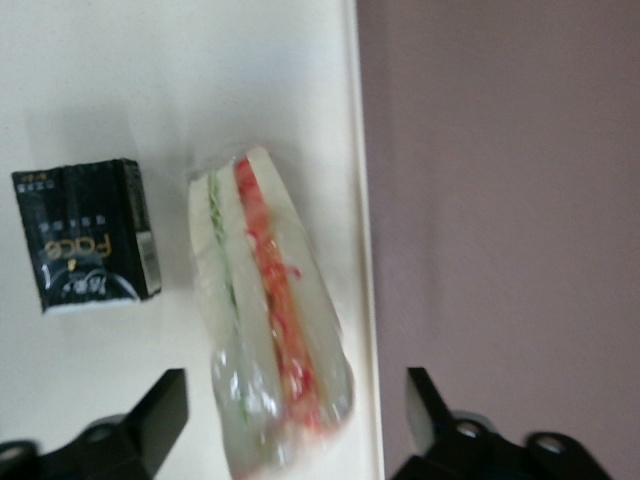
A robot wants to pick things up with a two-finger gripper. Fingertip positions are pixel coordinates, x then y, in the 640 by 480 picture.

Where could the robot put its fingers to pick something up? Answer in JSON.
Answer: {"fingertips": [[65, 156], [122, 311]]}

